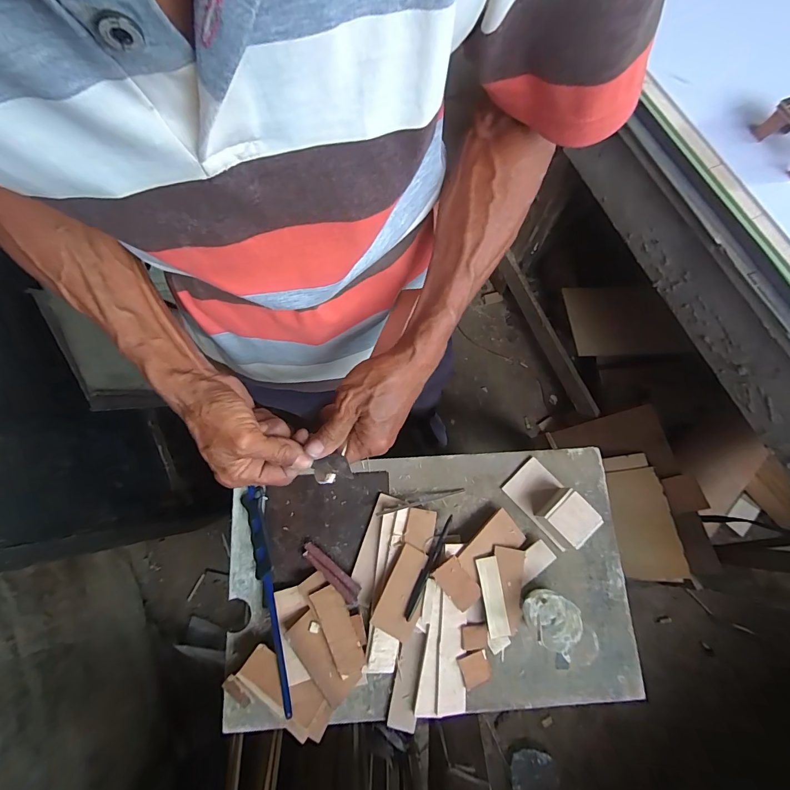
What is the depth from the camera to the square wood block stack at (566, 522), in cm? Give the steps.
Edge pixels: (549, 498), (591, 537)
Physical size across the line of sight ~ 8.4 cm
Size in the image = sqrt((591 - 549)**2 + (537 - 498)**2) = 57 px
Focal length ~ 380 px
Distance = focal length * physical size / size in the image = 380 * 8.4 / 57 = 56.0 cm
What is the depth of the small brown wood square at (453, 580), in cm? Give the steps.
Edge pixels: (442, 564), (474, 603)
Physical size across the line of sight ~ 7.2 cm
Size in the image = sqrt((474 - 442)**2 + (603 - 564)**2) = 50 px
Distance = focal length * physical size / size in the image = 380 * 7.2 / 50 = 54.7 cm
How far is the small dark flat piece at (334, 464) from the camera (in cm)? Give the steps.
Edge pixels: (313, 474), (348, 463)
Physical size across the line of sight ~ 3.2 cm
Size in the image = sqrt((348 - 313)**2 + (474 - 463)**2) = 37 px
Distance = focal length * physical size / size in the image = 380 * 3.2 / 37 = 32.9 cm
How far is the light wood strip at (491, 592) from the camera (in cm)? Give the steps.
Edge pixels: (485, 557), (501, 638)
Physical size across the line of sight ~ 11.6 cm
Size in the image = sqrt((501 - 485)**2 + (638 - 557)**2) = 83 px
Distance = focal length * physical size / size in the image = 380 * 11.6 / 83 = 53.1 cm
